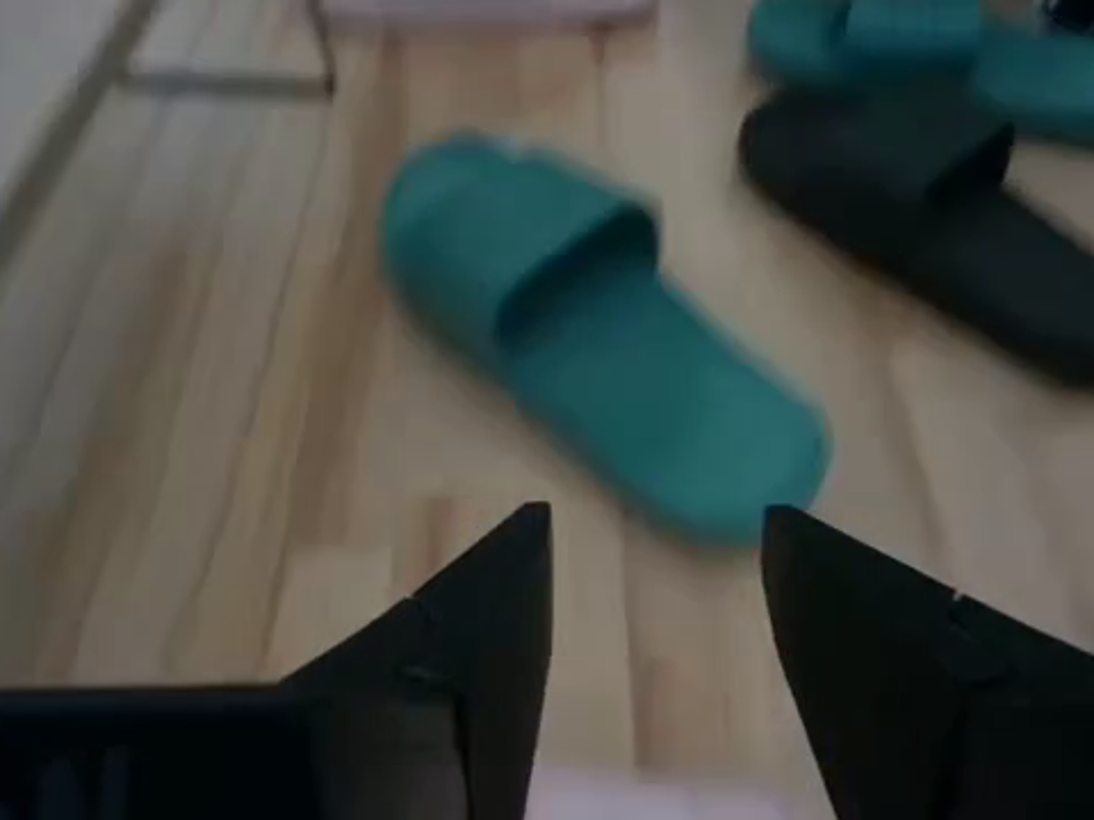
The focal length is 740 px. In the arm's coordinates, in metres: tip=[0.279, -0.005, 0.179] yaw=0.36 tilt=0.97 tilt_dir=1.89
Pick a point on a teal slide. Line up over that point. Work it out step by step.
Teal slide: pixel (520, 240)
Where the gripper would land: (599, 774)
Offset right in the picture ≈ -0.035 m
Offset up in the picture ≈ 0.188 m
Picture right, in the arm's axes = (cos(yaw), sin(yaw)) = (cos(0.36), sin(0.36)) = (0.936, 0.352)
Picture up, in the arm's axes = (-sin(yaw), cos(yaw)) = (-0.352, 0.936)
Move = offset right × picture right + offset up × picture up = -0.035 × (0.936, 0.352) + 0.188 × (-0.352, 0.936) = (-0.099, 0.164) m
New position = tip + move = (0.279, -0.005) + (-0.099, 0.164) = (0.180, 0.159) m
Distance to move = √((-0.099)² + 0.164²) = 0.192 m
Lined up before moving (within 0.02 m)? 0.192 ≥ 0.02, so no
